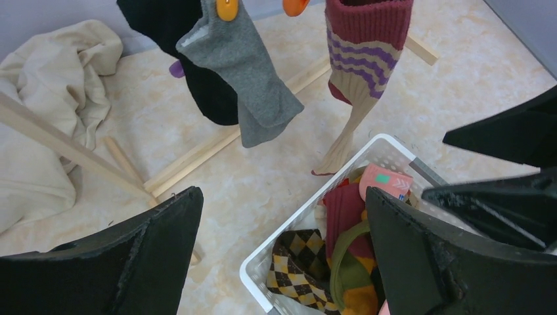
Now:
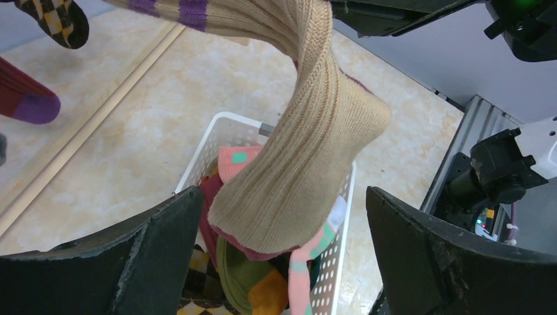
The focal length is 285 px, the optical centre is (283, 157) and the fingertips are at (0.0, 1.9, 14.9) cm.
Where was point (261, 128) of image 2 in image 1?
[413, 162]
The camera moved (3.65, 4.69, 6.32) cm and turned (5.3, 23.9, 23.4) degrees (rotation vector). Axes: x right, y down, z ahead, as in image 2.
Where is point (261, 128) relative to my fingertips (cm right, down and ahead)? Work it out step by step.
Match in image 1: (413, 162)
Lens distortion: small
Corrected for the turn = (413, 162) rotated by (-5.3, -23.9, -23.4) degrees = (286, 162)
Shift in y = 162 − 128 = 34 px
Pixels from centre = 162 − 157 = 5 px
Depth = (focal length × move down − pixels from centre × move ahead) ÷ shift = (285 × 4.69 − 5 × 6.32) ÷ 34 = (1336.65 − 31.6) ÷ 34 = 1305.05 ÷ 34 = 38.4 cm
Right of the camera = (x − centre x) × depth ÷ focal length = (261 − 283) × 38.4 ÷ 285 = -3.0 cm
Down from the camera = (y − centre y) × depth ÷ focal length = (128 − 157) × 38.4 ÷ 285 = -3.9 cm
From the fingertips = (right, down, depth) − fingertips = (-3.0, -3.9, 38.4) − (0.0, 1.9, 14.9) = (-3.0, -5.8, 23.5) cm
Between the fingers? no
